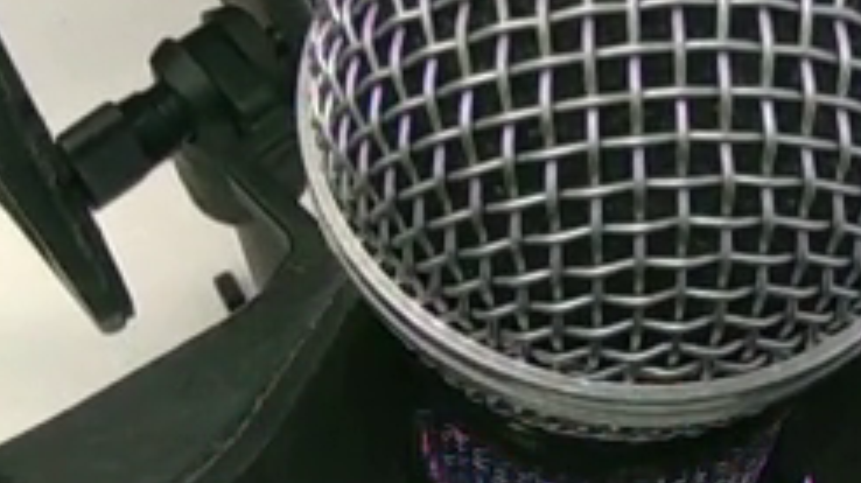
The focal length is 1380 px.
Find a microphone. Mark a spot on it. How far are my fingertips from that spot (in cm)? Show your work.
Where the fingertips would meet: pixel (606, 251), depth ≈ 14.9 cm
Microphone: pixel (638, 54), depth ≈ 9.3 cm
Forward = object depth − fingertip depth = 9.3 − 14.9 = -5.6 cm
Right of the fingertips ≈ 0.3 cm
Down from the fingertips ≈ -2.0 cm
Total distance = √(forward² + right² + down²) = √((-5.6)² + 0.3² + (-2.0)²) = 6.0 cm
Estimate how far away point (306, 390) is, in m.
0.10
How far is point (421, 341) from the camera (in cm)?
10.2
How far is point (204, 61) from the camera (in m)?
0.20
